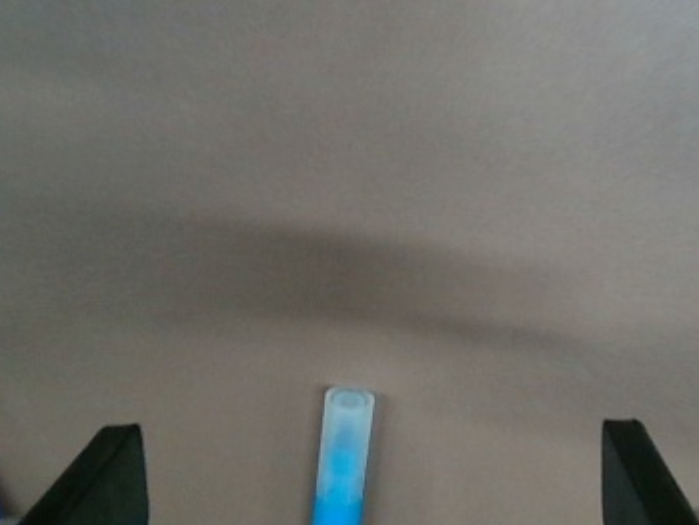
The TCP must translate sideways to align with the blue marker, by 1.7 cm to the left.
Measured along the approach axis, the fingertips are short of the blue marker by 7.0 cm.
